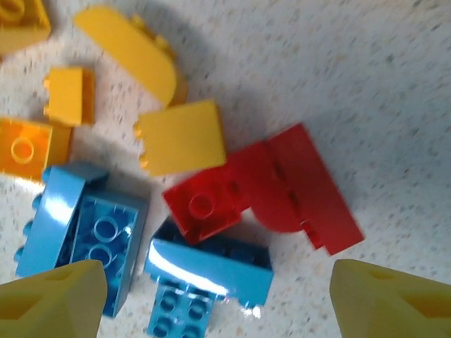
How long is the yellow lego seen at (143, 52) from one end to the other? Tell me briefly.
Answer:
around 6 centimeters
For this image, determine the depth of the yellow lego seen at (143, 52). Tell me briefly.
Answer:
It's about 15 centimeters away.
